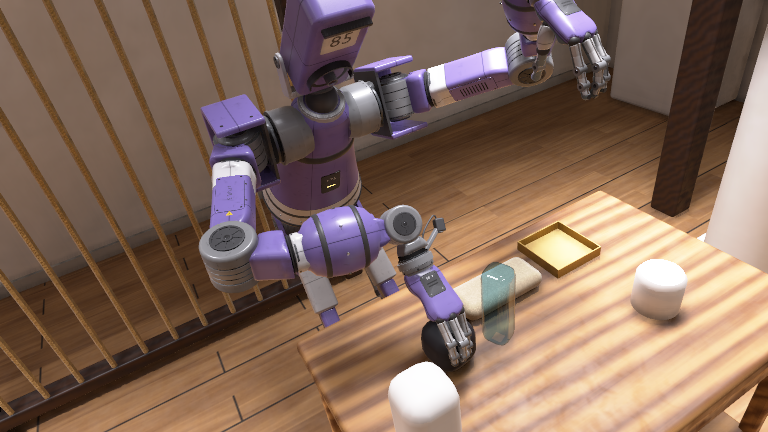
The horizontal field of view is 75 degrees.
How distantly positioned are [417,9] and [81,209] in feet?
7.288

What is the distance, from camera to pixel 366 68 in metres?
1.142

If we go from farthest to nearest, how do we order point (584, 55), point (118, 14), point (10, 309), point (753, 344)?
point (584, 55) > point (10, 309) > point (118, 14) > point (753, 344)

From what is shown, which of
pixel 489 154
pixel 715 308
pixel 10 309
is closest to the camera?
pixel 715 308

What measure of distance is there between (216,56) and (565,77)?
2.666 metres

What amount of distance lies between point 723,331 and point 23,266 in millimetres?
3028

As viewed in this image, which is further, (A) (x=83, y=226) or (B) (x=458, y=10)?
(B) (x=458, y=10)

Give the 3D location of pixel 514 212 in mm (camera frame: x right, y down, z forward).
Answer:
(687, -18, 2620)

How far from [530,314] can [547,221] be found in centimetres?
32.7

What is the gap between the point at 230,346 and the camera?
211.6cm

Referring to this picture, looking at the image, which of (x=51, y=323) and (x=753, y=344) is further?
(x=51, y=323)

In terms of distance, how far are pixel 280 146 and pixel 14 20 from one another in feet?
6.188

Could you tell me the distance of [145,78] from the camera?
2.491m

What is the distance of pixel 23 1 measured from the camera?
2130mm

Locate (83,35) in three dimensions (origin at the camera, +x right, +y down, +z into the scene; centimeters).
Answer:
(-138.0, -82.9, 228.7)

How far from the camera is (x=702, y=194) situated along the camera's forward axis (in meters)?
2.530

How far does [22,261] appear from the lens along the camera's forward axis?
8.507ft

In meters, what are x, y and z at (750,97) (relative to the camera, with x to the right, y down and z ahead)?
(1.137, -0.368, 1.545)

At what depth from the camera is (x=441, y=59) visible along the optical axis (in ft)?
10.832

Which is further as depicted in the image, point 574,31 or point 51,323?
point 51,323

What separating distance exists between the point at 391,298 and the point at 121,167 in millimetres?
2106

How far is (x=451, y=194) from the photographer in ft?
9.321

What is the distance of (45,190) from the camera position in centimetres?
154.7
